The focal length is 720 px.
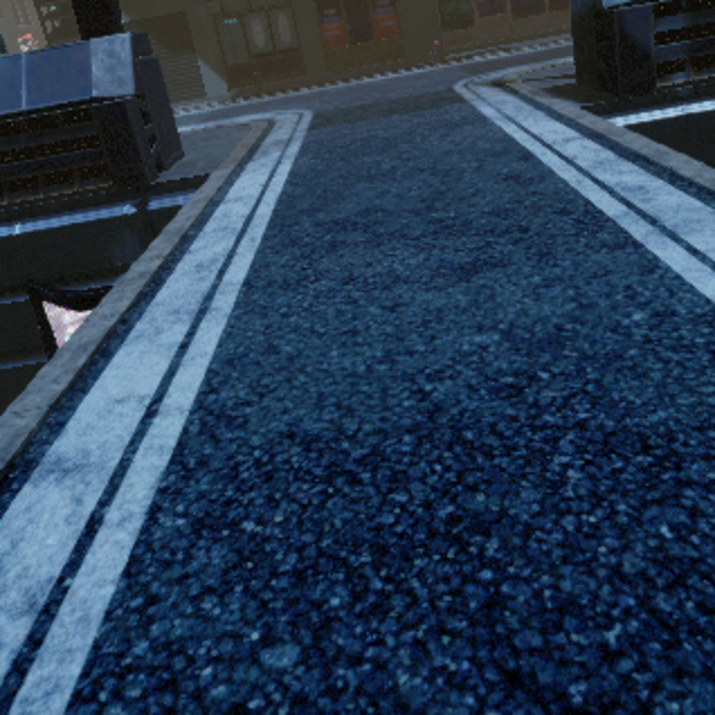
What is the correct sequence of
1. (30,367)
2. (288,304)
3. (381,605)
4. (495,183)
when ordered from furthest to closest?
(30,367), (495,183), (288,304), (381,605)

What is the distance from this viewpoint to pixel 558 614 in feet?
7.35

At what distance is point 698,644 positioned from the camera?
2.06m

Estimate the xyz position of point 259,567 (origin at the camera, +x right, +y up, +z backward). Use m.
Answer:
(-0.34, -0.71, -2.68)

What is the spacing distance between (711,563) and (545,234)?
321 cm

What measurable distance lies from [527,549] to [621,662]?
48cm

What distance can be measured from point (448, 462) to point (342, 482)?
17.0 inches

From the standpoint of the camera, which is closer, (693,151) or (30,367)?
(693,151)

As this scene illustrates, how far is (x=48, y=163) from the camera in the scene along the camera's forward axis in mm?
9644

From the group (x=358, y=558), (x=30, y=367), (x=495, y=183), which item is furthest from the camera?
(x=30, y=367)

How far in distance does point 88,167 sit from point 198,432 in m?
7.64

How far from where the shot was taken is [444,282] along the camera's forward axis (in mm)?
4663

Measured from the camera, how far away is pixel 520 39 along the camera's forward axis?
19.9m

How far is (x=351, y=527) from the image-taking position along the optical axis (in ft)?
9.06

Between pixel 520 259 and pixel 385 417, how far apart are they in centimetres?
193

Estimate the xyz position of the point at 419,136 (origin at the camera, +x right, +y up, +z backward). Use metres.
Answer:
(0.85, 3.04, -9.42)

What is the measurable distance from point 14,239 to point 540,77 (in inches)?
360

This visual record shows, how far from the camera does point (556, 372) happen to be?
342cm

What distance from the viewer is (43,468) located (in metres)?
3.62

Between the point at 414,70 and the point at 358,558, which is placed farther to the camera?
the point at 414,70

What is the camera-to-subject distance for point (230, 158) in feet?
34.0

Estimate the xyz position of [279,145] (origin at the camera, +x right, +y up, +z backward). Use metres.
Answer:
(-1.19, 3.32, -10.80)

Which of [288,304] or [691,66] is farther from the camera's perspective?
[691,66]
